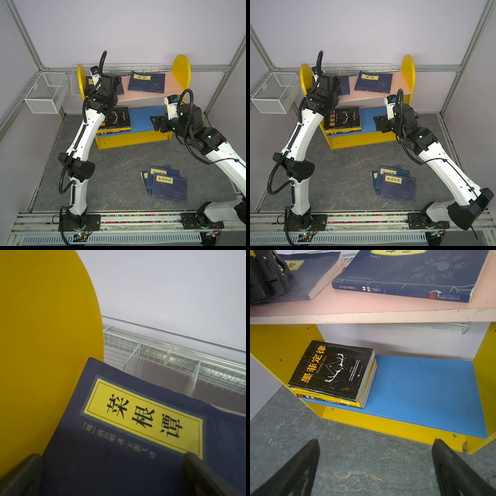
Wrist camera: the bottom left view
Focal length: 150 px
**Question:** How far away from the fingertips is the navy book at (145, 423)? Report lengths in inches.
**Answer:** 1.6

